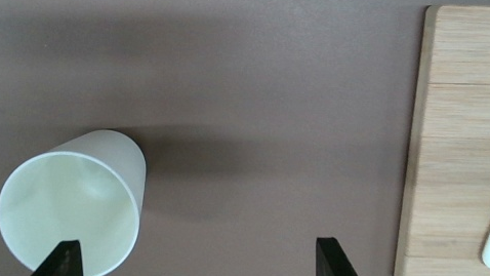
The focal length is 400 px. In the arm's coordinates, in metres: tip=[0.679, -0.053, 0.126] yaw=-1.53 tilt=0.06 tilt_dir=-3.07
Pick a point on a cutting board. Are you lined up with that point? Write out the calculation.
Cutting board: at (485, 55)
Where the gripper would land: (207, 152)
Gap right in the picture ≈ 0.188 m
Gap up in the picture ≈ 0.067 m
Picture right, in the arm's axes = (cos(yaw), sin(yaw)) = (cos(-1.53), sin(-1.53)) = (0.041, -0.999)
Picture up, in the arm's axes = (-sin(yaw), cos(yaw)) = (0.999, 0.041)
Move = gap right × picture right + gap up × picture up = 0.188 × (0.041, -0.999) + 0.067 × (0.999, 0.041) = (0.075, -0.185) m
New position = tip + move = (0.679, -0.053) + (0.075, -0.185) = (0.754, -0.238) m
Distance to move = √(0.075² + (-0.185)²) = 0.200 m
Lined up (within 0.02 m)? 0.200 ≥ 0.02, so no
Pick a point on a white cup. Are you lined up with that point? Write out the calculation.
White cup: at (80, 191)
Where the gripper would land: (207, 152)
Gap right in the picture ≈ -0.092 m
Gap up in the picture ≈ -0.026 m
Picture right, in the arm's axes = (cos(yaw), sin(yaw)) = (cos(-1.53), sin(-1.53)) = (0.041, -0.999)
Picture up, in the arm's axes = (-sin(yaw), cos(yaw)) = (0.999, 0.041)
Move = gap right × picture right + gap up × picture up = -0.092 × (0.041, -0.999) + (-0.026) × (0.999, 0.041) = (-0.030, 0.091) m
New position = tip + move = (0.679, -0.053) + (-0.030, 0.091) = (0.649, 0.038) m
Distance to move = √((-0.030)² + 0.091²) = 0.096 m
Lined up (within 0.02 m)? 0.096 ≥ 0.02, so no
